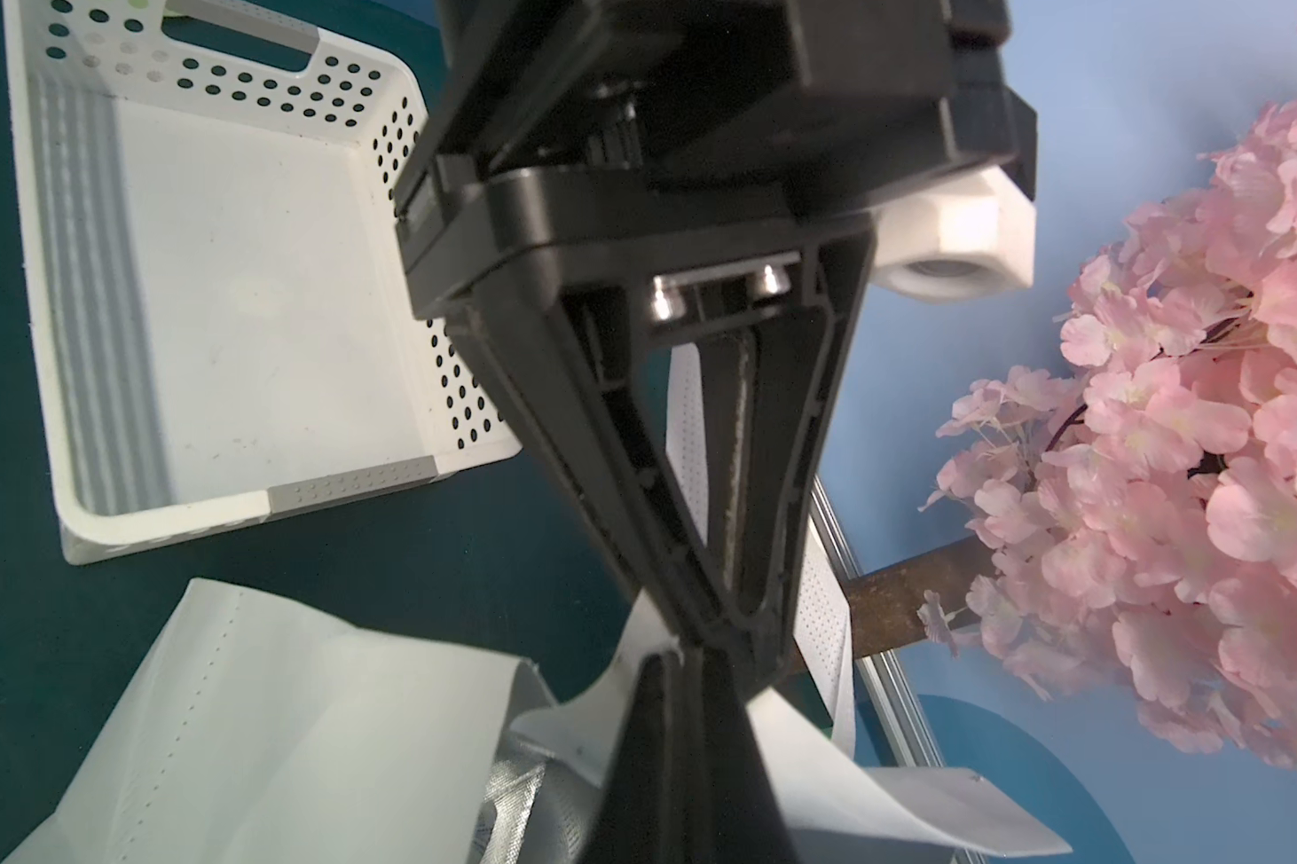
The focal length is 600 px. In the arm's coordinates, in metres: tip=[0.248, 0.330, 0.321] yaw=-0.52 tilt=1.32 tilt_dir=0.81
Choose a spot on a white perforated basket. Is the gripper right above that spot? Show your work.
White perforated basket: at (247, 389)
Where the gripper would land: (185, 860)
Offset right in the image ≈ -0.069 m (measured in the arm's xy plane; from this camera angle, the point appears right of the landing spot)
Offset up in the image ≈ 0.201 m
Image right, in the arm's axes = (cos(yaw), sin(yaw)) = (cos(-0.52), sin(-0.52)) = (0.868, -0.497)
Image up, in the arm's axes = (-sin(yaw), cos(yaw)) = (0.497, 0.868)
Move = offset right * image right + offset up * image up = -0.069 * (0.868, -0.497) + 0.201 * (0.497, 0.868) = (0.040, 0.209) m
Target = tip + move = (0.248, 0.330) + (0.040, 0.209) = (0.288, 0.539) m
Distance to move = sqrt(0.040^2 + 0.209^2) = 0.213 m
Lined up (within 0.02 m)? 0.213 >= 0.02, so no
